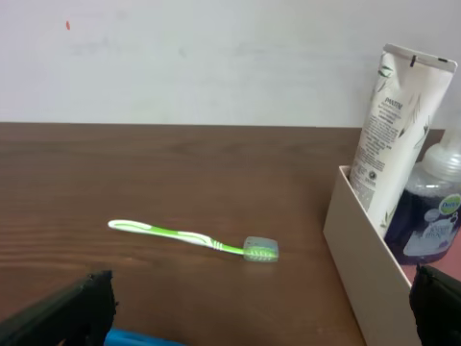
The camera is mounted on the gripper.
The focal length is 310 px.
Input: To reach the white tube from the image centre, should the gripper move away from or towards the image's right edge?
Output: Towards.
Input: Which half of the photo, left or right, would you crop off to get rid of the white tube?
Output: Right.
